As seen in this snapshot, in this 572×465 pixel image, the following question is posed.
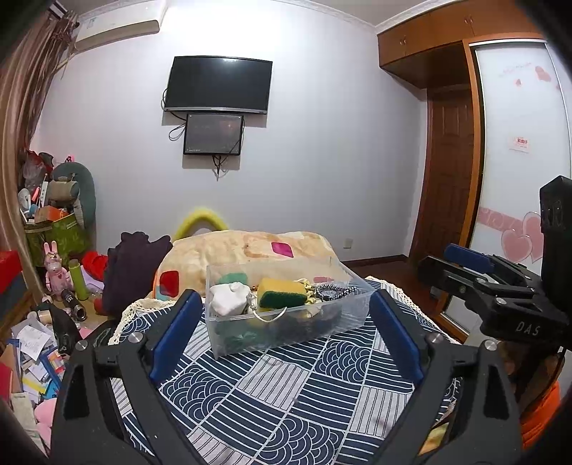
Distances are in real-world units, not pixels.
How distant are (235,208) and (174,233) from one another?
497 mm

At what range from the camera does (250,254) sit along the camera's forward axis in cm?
78.6

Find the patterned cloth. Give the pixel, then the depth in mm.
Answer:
(271,390), 219 mm

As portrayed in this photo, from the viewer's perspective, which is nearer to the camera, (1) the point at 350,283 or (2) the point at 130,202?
(1) the point at 350,283

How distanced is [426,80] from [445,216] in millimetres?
1428

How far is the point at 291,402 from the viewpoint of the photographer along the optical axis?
20.2cm

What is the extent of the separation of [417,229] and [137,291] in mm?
2488

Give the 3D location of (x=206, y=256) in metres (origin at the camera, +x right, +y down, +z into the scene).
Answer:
(-0.283, 0.090, 0.737)

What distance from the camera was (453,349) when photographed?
0.195 ft

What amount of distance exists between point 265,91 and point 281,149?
46.3 centimetres

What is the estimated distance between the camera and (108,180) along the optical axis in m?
1.189

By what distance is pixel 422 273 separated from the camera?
13.1 centimetres

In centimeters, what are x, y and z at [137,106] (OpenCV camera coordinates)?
(-106.1, -88.4, 110.6)

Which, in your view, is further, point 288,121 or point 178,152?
point 288,121

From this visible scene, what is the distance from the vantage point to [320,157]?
5.482 ft

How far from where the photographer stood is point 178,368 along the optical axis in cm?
23.1

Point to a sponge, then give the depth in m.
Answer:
(282, 291), 0.280 m

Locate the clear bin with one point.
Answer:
(286, 332)

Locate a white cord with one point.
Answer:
(267, 321)

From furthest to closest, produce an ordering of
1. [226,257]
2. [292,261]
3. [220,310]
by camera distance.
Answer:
[226,257] > [292,261] > [220,310]

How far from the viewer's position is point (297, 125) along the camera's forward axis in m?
1.533
